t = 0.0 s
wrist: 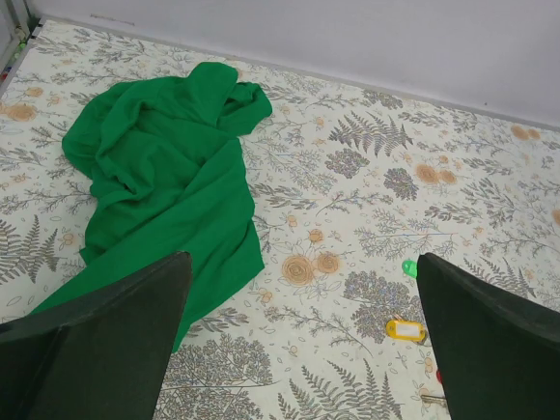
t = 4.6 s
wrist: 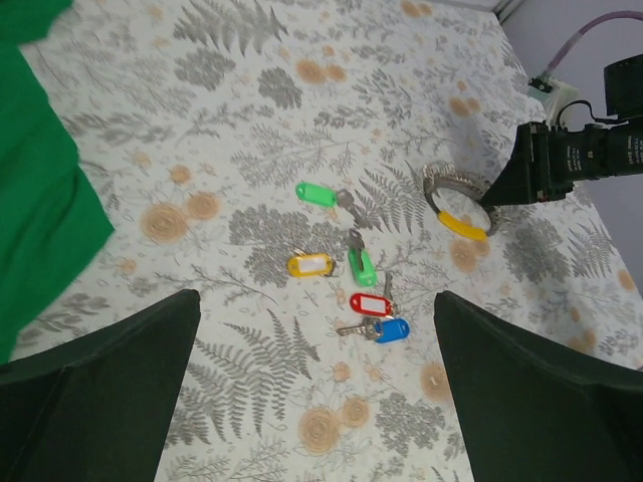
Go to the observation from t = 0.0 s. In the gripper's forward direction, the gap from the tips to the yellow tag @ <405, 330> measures 3.7 in.
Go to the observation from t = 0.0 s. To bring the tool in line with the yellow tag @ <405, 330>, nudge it right.
